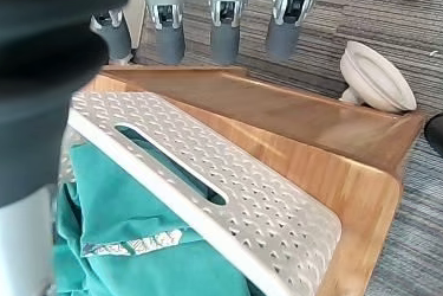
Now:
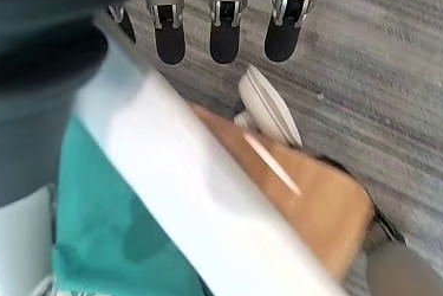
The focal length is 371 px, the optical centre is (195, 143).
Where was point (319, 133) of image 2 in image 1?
[438, 90]
